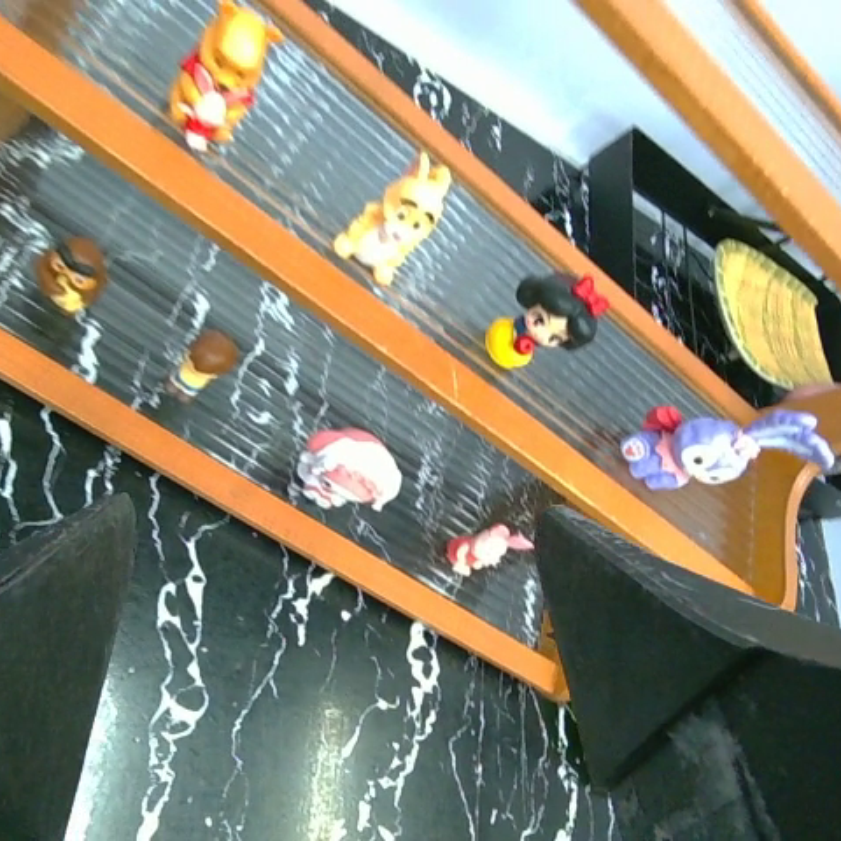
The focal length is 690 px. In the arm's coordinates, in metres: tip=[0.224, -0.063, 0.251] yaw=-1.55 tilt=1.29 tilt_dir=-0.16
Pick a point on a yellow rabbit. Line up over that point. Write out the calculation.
Yellow rabbit: pixel (393, 226)
Where the gripper would land: (93, 611)
Gap right in the picture ≈ 0.058 m
Gap up in the picture ≈ 0.137 m
Picture right, in the arm's axes = (cos(yaw), sin(yaw)) = (cos(-1.55), sin(-1.55)) = (0.021, -1.000)
Picture up, in the arm's axes = (-sin(yaw), cos(yaw)) = (1.000, 0.021)
Move = gap right × picture right + gap up × picture up = 0.058 × (0.021, -1.000) + 0.137 × (1.000, 0.021) = (0.138, -0.055) m
Target = tip + move = (0.224, -0.063) + (0.138, -0.055) = (0.362, -0.118) m
Distance to move = √(0.138² + (-0.055)²) = 0.149 m
Lined up before moving (within 0.02 m)? 0.149 ≥ 0.02, so no
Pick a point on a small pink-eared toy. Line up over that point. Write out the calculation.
Small pink-eared toy: pixel (482, 551)
Where the gripper would land: (93, 611)
Gap right in the picture ≈ 0.216 m
Gap up in the picture ≈ 0.046 m
Picture right, in the arm's axes = (cos(yaw), sin(yaw)) = (cos(-1.55), sin(-1.55)) = (0.021, -1.000)
Picture up, in the arm's axes = (-sin(yaw), cos(yaw)) = (1.000, 0.021)
Move = gap right × picture right + gap up × picture up = 0.216 × (0.021, -1.000) + 0.046 × (1.000, 0.021) = (0.051, -0.215) m
Target = tip + move = (0.224, -0.063) + (0.051, -0.215) = (0.275, -0.278) m
Distance to move = √(0.051² + (-0.215)²) = 0.221 m
Lined up before moving (within 0.02 m)? 0.221 ≥ 0.02, so no
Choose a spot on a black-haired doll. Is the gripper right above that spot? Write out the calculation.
Black-haired doll: pixel (561, 305)
Where the gripper would land: (93, 611)
Gap right in the picture ≈ 0.132 m
Gap up in the picture ≈ 0.117 m
Picture right, in the arm's axes = (cos(yaw), sin(yaw)) = (cos(-1.55), sin(-1.55)) = (0.021, -1.000)
Picture up, in the arm's axes = (-sin(yaw), cos(yaw)) = (1.000, 0.021)
Move = gap right × picture right + gap up × picture up = 0.132 × (0.021, -1.000) + 0.117 × (1.000, 0.021) = (0.120, -0.130) m
Target = tip + move = (0.224, -0.063) + (0.120, -0.130) = (0.344, -0.193) m
Distance to move = √(0.120² + (-0.130)²) = 0.177 m
Lined up (within 0.02 m)? 0.177 ≥ 0.02, so no
